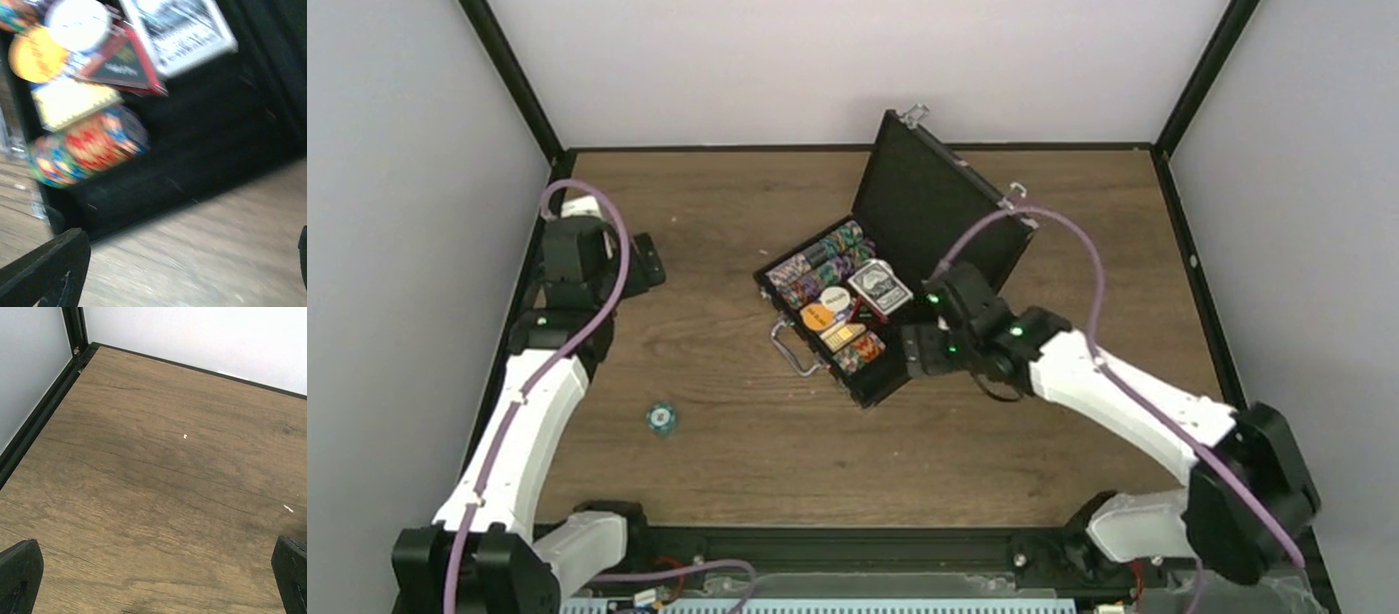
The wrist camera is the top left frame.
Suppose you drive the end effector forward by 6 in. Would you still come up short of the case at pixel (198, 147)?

no

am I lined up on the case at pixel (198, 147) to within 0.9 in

yes

